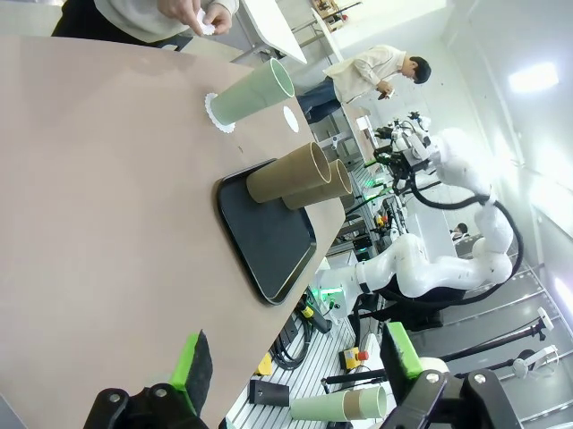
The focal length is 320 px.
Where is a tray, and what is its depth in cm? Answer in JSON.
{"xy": [271, 236], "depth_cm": 69.0}
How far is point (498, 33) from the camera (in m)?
2.50
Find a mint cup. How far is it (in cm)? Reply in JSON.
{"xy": [267, 85], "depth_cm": 57.6}
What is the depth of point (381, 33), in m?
3.50
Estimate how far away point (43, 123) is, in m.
0.30
